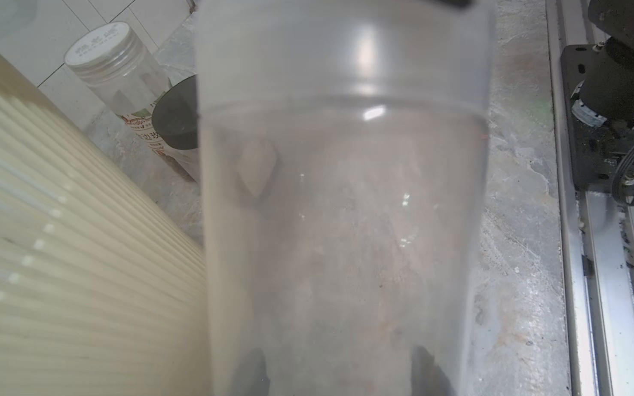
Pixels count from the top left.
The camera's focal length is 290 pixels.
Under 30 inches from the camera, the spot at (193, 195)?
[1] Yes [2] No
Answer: [1]
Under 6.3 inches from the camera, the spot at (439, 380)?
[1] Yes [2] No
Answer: [2]
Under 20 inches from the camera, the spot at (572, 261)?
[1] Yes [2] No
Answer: [1]
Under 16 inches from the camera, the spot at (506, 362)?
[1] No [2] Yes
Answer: [2]
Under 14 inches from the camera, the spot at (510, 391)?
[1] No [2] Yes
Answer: [2]
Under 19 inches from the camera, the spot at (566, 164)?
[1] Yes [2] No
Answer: [1]
